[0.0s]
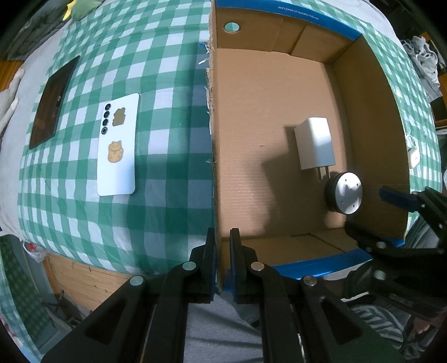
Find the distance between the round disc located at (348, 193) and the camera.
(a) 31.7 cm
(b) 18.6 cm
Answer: (b)
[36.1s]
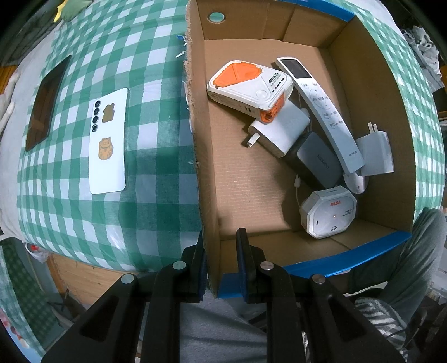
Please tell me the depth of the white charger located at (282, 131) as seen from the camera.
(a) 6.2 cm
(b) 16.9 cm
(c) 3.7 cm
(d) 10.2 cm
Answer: (b)
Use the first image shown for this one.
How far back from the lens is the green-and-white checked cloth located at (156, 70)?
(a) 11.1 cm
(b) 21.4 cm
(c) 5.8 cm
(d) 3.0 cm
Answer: (b)
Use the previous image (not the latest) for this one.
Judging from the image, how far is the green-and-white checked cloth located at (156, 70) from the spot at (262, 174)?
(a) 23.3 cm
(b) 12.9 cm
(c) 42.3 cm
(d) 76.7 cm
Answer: (a)
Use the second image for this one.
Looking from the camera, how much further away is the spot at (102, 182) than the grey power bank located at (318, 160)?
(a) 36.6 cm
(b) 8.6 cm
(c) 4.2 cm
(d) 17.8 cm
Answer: (c)
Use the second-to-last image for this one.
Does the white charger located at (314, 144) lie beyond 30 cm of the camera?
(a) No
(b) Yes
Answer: (a)
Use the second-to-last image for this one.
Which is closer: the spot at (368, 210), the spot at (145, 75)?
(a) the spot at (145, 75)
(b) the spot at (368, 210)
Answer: (b)
